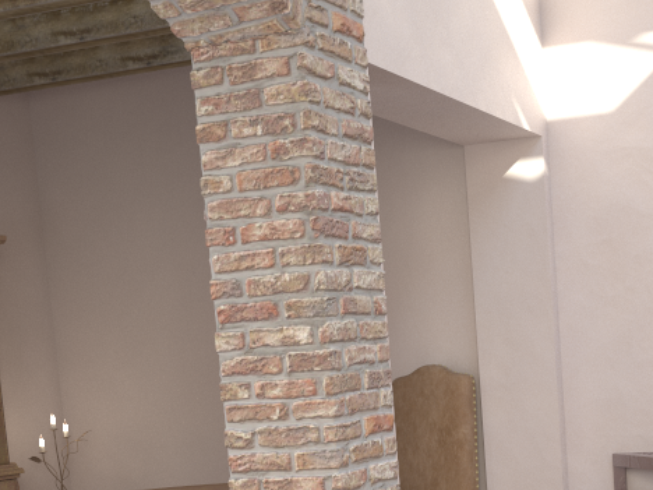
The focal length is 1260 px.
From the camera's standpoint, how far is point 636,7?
584 centimetres

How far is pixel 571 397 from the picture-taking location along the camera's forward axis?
588cm

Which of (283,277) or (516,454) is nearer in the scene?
(283,277)

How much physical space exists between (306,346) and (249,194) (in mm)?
491

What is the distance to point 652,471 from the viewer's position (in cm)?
568

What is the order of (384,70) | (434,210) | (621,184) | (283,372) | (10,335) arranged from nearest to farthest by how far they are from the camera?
(283,372), (384,70), (621,184), (434,210), (10,335)

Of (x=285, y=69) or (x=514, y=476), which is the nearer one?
(x=285, y=69)

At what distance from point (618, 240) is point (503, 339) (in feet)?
2.32

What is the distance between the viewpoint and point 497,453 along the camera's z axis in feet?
19.5

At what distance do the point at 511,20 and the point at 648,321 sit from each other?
144 cm

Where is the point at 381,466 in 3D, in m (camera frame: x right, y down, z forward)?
(0.17, 0.71, 4.09)

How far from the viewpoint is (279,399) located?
155 inches

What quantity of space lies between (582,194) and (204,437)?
240 cm

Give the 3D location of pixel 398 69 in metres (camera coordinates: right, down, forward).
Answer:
(0.26, -0.59, 4.57)

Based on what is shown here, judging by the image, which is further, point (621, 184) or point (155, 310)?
point (155, 310)

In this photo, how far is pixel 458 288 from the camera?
6.18 m

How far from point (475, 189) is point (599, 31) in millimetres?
896

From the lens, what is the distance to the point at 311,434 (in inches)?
153

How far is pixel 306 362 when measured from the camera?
3.90 metres

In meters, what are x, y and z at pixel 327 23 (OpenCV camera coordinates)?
(0.01, -0.65, 4.09)

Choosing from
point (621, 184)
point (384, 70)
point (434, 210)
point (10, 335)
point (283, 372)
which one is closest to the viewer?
point (283, 372)

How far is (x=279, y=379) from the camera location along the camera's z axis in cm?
395

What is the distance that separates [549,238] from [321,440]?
7.76ft
